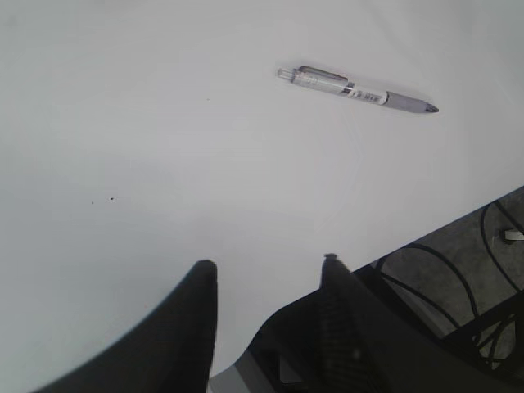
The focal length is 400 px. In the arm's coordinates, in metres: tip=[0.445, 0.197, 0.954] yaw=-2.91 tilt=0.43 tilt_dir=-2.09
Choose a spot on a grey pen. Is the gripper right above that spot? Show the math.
Grey pen: pixel (358, 91)
Going straight down, the gripper lands at: (191, 210)
Error right in the picture ≈ 0.135 m
Error up in the picture ≈ 0.094 m
Picture right, in the arm's axes = (cos(yaw), sin(yaw)) = (cos(-2.91), sin(-2.91)) = (-0.973, -0.230)
Picture up, in the arm's axes = (-sin(yaw), cos(yaw)) = (0.230, -0.973)
Move = error right × picture right + error up × picture up = 0.135 × (-0.973, -0.230) + 0.094 × (0.230, -0.973) = (-0.110, -0.123) m
Target = tip + move = (0.445, 0.197) + (-0.110, -0.123) = (0.335, 0.074) m
Distance to move = √((-0.110)² + (-0.123)²) = 0.165 m
Lined up (within 0.02 m)? 0.165 ≥ 0.02, so no
